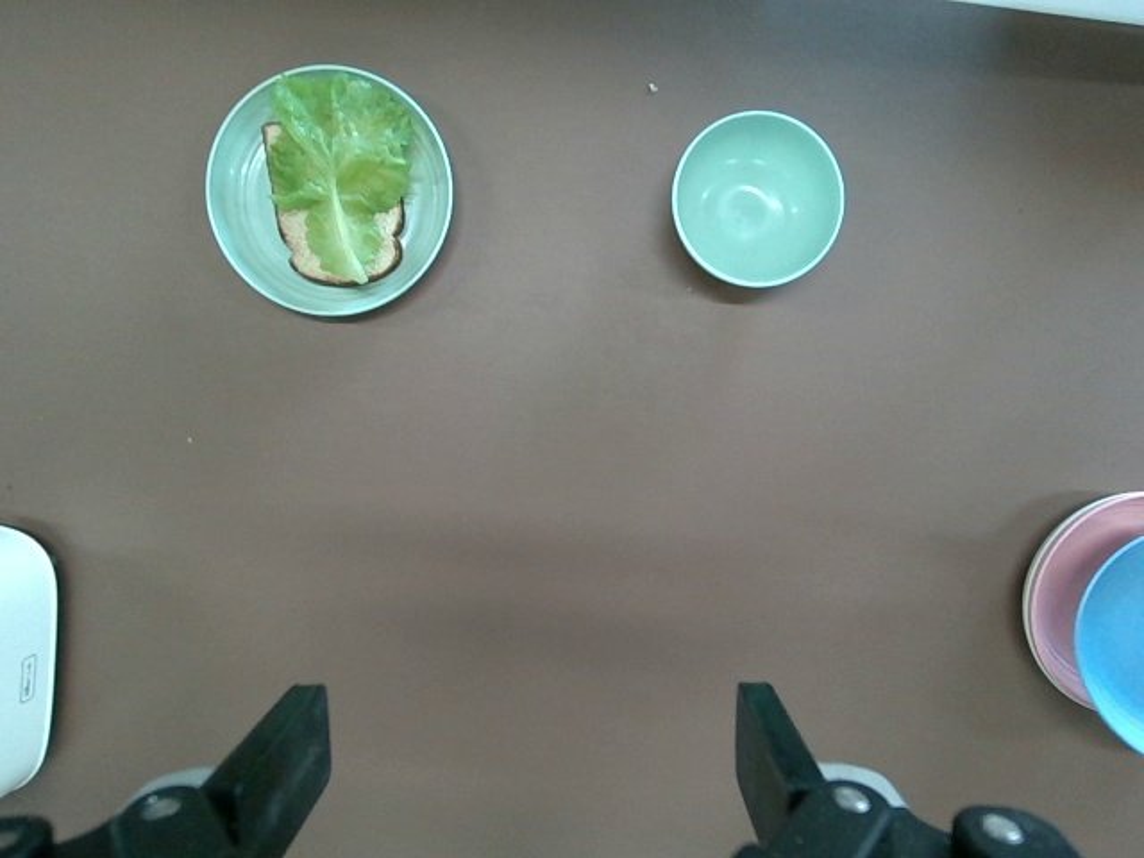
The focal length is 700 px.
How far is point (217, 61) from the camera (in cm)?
57.0
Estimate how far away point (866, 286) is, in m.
0.590
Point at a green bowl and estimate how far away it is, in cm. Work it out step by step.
Pixel: (757, 188)
Opposite edges: (757, 111), (757, 286)
Apparent span = 286 - 111 = 175 px
True span: about 13.4 cm
Distance = focal length * true span / apparent span = 700 * 13.4 / 175 = 53.6 cm
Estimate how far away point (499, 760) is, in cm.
61.5
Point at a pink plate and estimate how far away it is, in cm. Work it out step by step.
Pixel: (1075, 553)
Opposite edges: (1048, 676), (1102, 499)
Apparent span = sqrt((1102 - 1048)^2 + (676 - 499)^2) = 185 px
True span: about 15.6 cm
Distance = focal length * true span / apparent span = 700 * 15.6 / 185 = 59.0 cm
